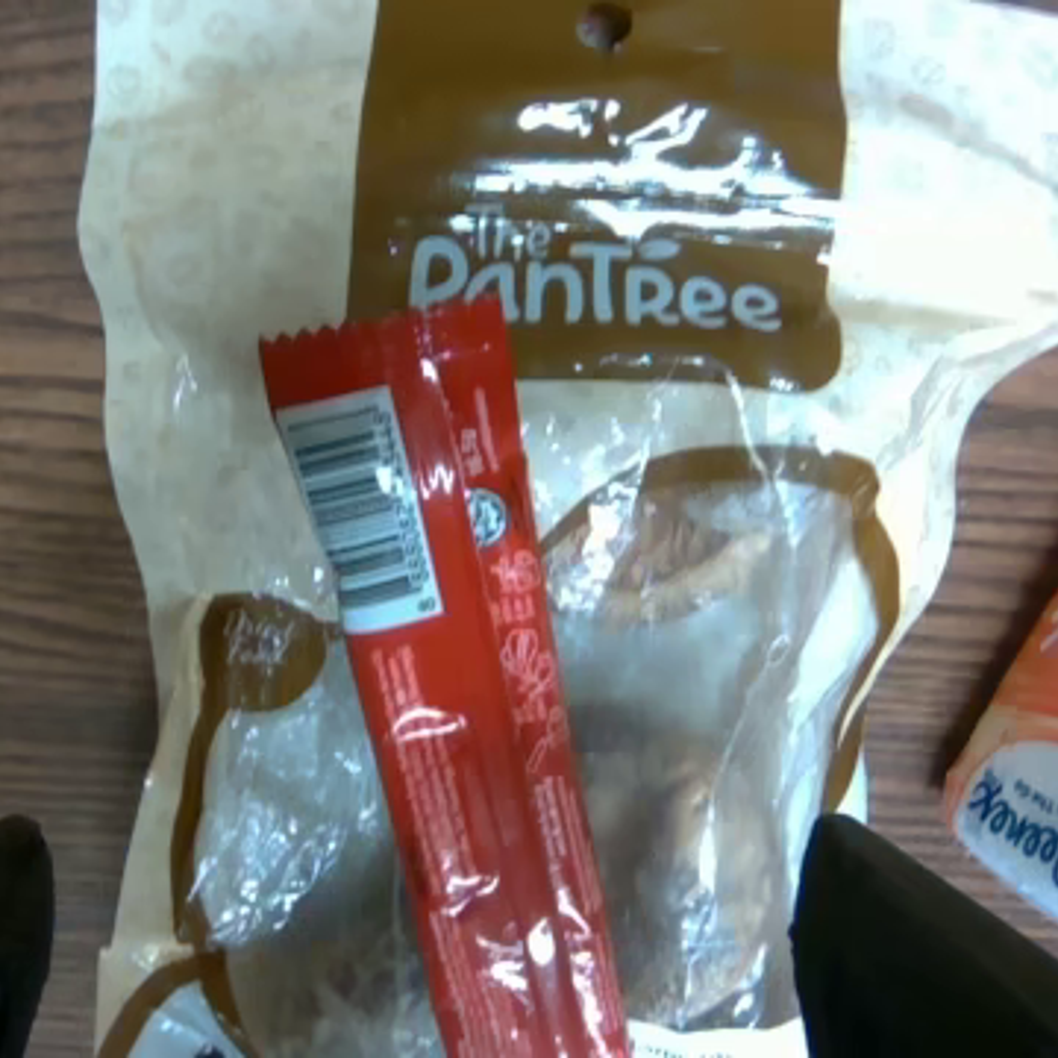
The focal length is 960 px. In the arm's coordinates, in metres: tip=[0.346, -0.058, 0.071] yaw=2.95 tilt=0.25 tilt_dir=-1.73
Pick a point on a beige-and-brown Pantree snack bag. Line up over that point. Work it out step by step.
Beige-and-brown Pantree snack bag: pixel (753, 192)
Going straight down, the gripper lands at: (405, 704)
Error right in the picture ≈ 0.049 m
Error up in the picture ≈ 0.073 m
Picture right, in the arm's axes = (cos(yaw), sin(yaw)) = (cos(2.95), sin(2.95)) = (-0.982, 0.190)
Picture up, in the arm's axes = (-sin(yaw), cos(yaw)) = (-0.190, -0.982)
Move = error right × picture right + error up × picture up = 0.049 × (-0.982, 0.190) + 0.073 × (-0.190, -0.982) = (-0.062, -0.062) m
Goal = tip + move = (0.346, -0.058) + (-0.062, -0.062) = (0.284, -0.120) m
Distance to move = √((-0.062)² + (-0.062)²) = 0.088 m
Lined up to begin with (within 0.02 m)? 0.088 ≥ 0.02, so no
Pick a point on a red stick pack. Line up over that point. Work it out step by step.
Red stick pack: pixel (448, 627)
Going straight down, the gripper lands at: (405, 704)
Error right in the picture ≈ 0.006 m
Error up in the picture ≈ 0.011 m
Picture right, in the arm's axes = (cos(yaw), sin(yaw)) = (cos(2.95), sin(2.95)) = (-0.982, 0.190)
Picture up, in the arm's axes = (-sin(yaw), cos(yaw)) = (-0.190, -0.982)
Move = error right × picture right + error up × picture up = 0.006 × (-0.982, 0.190) + 0.011 × (-0.190, -0.982) = (-0.008, -0.010) m
Goal = tip + move = (0.346, -0.058) + (-0.008, -0.010) = (0.338, -0.068) m
Distance to move = √((-0.008)² + (-0.010)²) = 0.013 m
Lined up to begin with (within 0.02 m)? 0.013 < 0.02, so yes
